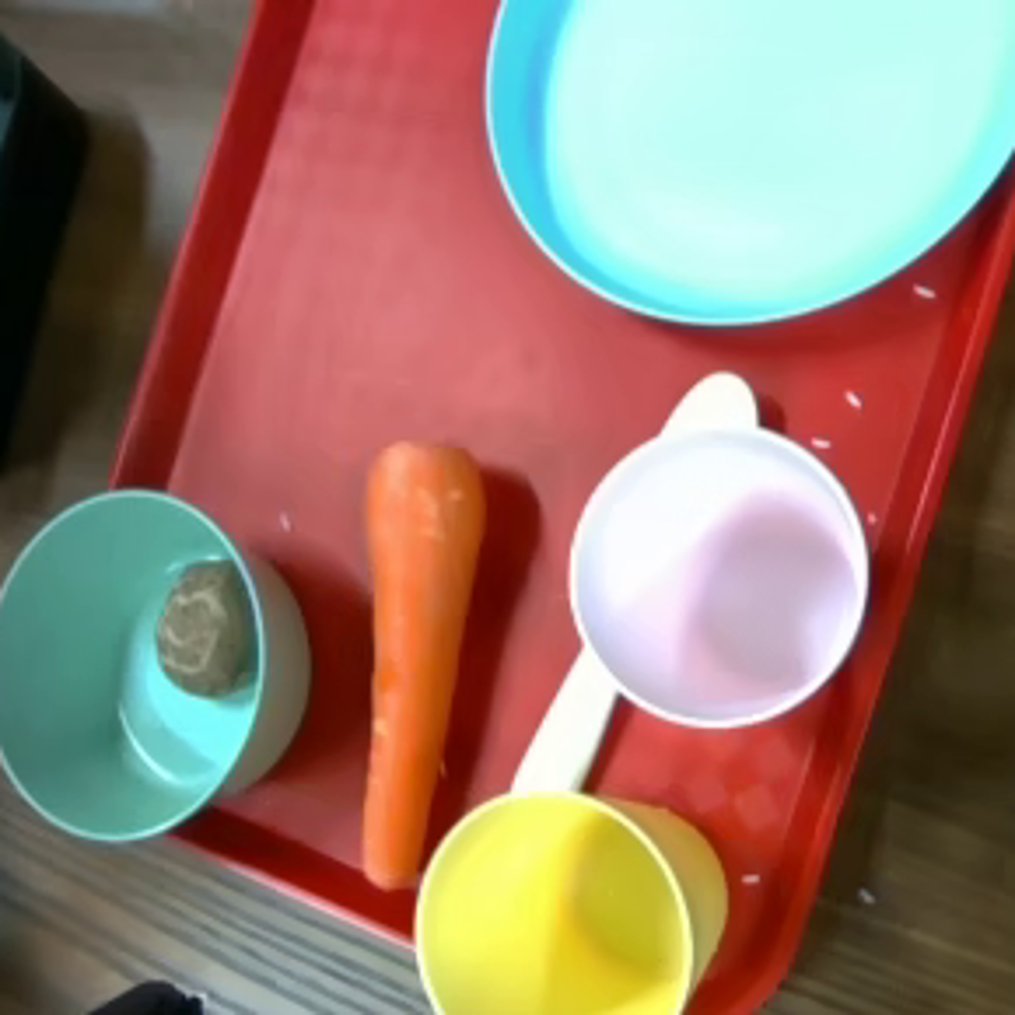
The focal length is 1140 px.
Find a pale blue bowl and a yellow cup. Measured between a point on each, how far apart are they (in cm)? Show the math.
Pale blue bowl: pixel (750, 145), depth ~ 37.5 cm
Yellow cup: pixel (572, 890), depth ~ 35.4 cm
Difference in the image plane ~ 24.8 cm
Depth difference = 37.5 - 35.4 = 2.1 cm
Total distance = sqrt(difference in the image plane**2 + depth difference**2) = sqrt(24.8**2 + 2.1**2) = 24.9 cm
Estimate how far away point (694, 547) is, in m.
0.348
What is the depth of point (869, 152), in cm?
36.3
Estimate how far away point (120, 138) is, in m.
0.464
